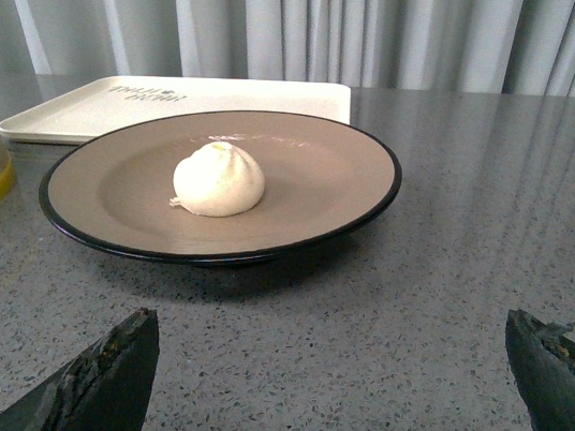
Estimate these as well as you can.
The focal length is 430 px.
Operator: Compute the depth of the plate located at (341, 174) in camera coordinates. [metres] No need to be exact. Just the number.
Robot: 0.30
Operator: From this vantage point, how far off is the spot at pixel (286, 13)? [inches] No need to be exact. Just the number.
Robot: 25
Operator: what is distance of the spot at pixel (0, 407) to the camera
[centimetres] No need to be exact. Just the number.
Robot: 17
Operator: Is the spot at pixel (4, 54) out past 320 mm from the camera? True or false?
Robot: true
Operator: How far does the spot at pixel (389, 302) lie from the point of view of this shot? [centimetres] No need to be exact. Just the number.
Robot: 23
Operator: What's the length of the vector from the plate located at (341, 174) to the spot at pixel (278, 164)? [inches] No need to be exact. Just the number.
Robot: 2
